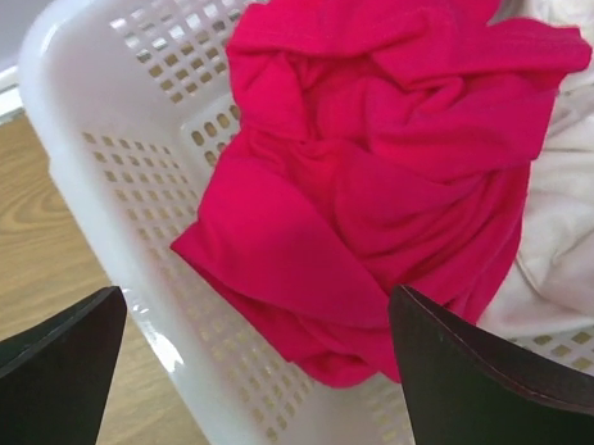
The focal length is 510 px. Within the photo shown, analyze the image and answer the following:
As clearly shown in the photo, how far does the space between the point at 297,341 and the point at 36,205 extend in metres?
0.20

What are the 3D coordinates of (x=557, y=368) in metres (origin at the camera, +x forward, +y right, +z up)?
(0.086, 0.044, -0.025)

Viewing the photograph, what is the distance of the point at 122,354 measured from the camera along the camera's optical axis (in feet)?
1.01

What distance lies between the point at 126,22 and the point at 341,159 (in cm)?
11.9

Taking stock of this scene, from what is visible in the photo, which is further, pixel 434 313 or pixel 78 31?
pixel 78 31

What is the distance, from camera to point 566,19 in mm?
279

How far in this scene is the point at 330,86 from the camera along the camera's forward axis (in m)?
0.25

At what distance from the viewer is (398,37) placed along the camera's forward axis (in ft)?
0.73

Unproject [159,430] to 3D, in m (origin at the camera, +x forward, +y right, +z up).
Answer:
(0.301, -0.084, -0.127)

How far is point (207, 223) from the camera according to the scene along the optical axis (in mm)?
237

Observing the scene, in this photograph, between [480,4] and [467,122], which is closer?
[467,122]

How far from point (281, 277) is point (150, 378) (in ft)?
0.46

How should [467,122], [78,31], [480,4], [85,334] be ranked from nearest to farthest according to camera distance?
[85,334] < [467,122] < [78,31] < [480,4]

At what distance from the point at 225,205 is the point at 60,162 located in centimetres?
7.4

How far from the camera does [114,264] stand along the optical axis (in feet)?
0.67

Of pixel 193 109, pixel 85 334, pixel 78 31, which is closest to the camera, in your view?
pixel 85 334

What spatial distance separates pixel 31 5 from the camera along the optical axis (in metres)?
0.29

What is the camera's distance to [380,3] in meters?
0.23

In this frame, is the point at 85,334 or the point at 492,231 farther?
the point at 492,231

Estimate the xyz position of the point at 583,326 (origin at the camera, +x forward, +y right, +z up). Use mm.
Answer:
(218, 122, -45)

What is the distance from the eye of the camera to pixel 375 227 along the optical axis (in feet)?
0.69

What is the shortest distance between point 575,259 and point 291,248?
0.13 m
